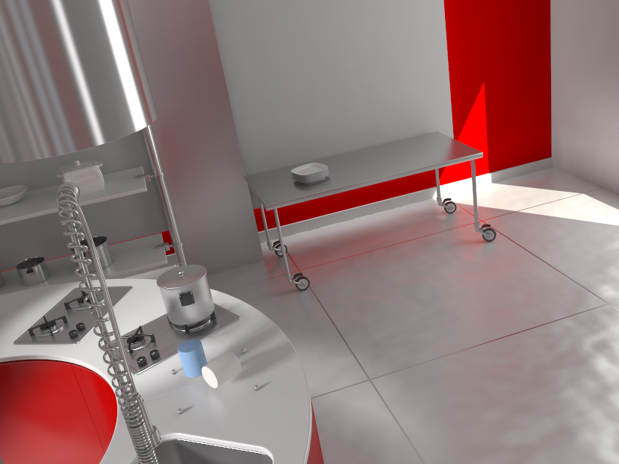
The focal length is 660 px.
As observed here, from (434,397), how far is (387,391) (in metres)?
0.25

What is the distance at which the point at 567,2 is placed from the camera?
17.2 feet

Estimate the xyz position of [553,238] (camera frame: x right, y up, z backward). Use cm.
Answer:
(175, -5, -467)

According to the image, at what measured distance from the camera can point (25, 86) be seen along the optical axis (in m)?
2.02

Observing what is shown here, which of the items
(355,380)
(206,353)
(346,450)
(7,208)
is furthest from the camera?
(7,208)

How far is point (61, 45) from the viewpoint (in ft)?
6.64

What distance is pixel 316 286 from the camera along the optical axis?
181 inches

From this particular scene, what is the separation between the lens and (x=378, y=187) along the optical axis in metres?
5.59

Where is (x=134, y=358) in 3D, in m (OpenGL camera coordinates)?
(-0.63, -0.46, -2.40)

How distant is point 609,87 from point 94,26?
164 inches

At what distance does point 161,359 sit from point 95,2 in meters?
1.20

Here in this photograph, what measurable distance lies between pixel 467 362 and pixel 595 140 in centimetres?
273

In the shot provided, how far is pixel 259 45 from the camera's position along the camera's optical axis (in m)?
4.64

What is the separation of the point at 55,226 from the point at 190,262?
96cm

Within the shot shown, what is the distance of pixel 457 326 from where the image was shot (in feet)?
12.6

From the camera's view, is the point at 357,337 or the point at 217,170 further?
the point at 217,170

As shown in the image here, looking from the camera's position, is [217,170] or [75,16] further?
[217,170]

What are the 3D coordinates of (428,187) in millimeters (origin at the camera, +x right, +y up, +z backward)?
(1030, 385, -5715)

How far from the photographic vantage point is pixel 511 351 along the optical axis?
3.52 metres

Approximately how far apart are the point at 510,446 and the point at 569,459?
0.83 ft

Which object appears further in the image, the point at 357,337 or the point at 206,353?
the point at 357,337

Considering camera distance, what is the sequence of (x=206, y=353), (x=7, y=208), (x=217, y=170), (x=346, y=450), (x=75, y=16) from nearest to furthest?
(x=75, y=16) → (x=206, y=353) → (x=346, y=450) → (x=7, y=208) → (x=217, y=170)

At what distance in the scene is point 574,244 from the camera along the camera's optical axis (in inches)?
178
